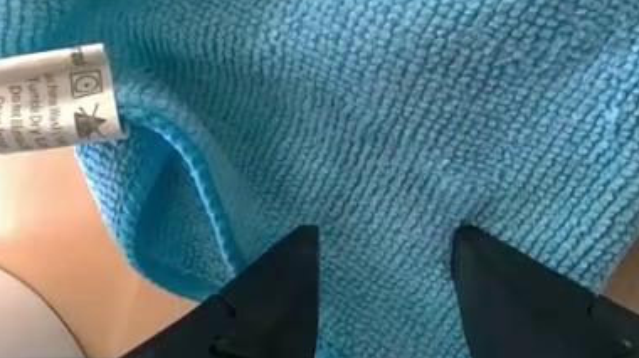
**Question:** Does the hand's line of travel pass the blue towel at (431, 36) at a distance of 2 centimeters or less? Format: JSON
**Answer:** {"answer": false}

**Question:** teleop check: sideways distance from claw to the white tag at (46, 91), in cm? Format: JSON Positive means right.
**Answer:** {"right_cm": -6.5}

